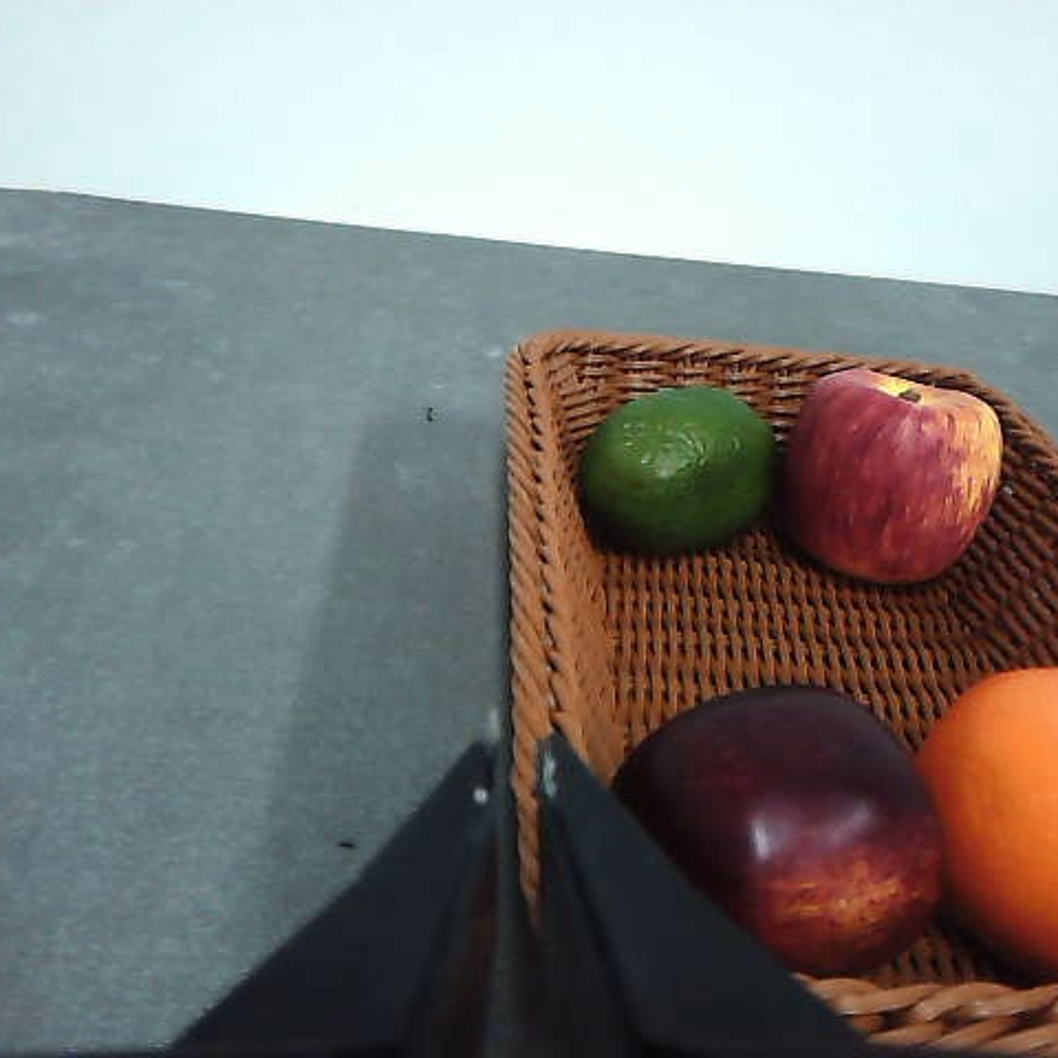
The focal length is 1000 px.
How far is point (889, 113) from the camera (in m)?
0.676
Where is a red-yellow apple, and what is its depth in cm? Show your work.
Location: (889, 474)
Edges: (865, 579), (911, 381)
Apparent size = sqrt((911 - 865)^2 + (579 - 381)^2) = 203 px
Actual size ≈ 7.0 cm
Distance = focal length * actual size / apparent size = 1000 * 7.0 / 203 = 34.5 cm
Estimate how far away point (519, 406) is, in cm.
34.0
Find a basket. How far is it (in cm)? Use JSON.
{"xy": [624, 640], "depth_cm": 32.2}
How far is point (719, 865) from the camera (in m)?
0.193
